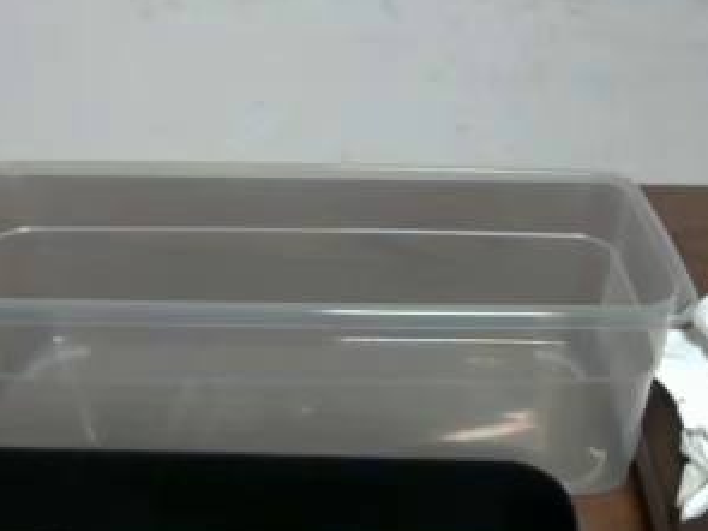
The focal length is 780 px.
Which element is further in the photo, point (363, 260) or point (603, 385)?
point (363, 260)

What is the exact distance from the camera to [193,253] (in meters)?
0.413

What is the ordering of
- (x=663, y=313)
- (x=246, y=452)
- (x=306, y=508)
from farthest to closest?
1. (x=246, y=452)
2. (x=306, y=508)
3. (x=663, y=313)

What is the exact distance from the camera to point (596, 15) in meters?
0.549

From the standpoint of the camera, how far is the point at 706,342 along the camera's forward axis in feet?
1.173

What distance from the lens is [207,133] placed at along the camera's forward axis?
62.3 centimetres

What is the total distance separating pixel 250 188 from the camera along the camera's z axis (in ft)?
1.297

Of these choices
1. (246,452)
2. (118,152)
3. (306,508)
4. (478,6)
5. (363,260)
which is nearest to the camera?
(306,508)

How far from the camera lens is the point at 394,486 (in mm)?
286

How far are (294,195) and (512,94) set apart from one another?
0.258 meters

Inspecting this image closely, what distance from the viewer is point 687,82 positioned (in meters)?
0.563

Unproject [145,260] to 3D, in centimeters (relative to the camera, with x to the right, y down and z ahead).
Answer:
(-10.5, -0.2, 41.7)

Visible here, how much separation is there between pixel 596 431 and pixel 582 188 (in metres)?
0.126

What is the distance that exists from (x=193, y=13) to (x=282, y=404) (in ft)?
1.222

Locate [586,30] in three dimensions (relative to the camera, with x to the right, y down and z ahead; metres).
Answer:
(0.169, -0.170, 0.554)

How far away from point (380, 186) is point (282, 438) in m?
0.138

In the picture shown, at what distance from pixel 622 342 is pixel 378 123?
0.369 m

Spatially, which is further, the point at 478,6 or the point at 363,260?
the point at 478,6

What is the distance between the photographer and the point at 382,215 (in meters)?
0.393

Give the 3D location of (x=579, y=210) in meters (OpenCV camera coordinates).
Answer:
(0.111, -0.027, 0.373)

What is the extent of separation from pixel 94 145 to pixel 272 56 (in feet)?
0.524

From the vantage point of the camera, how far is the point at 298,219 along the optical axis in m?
0.399

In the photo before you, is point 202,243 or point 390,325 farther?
point 202,243
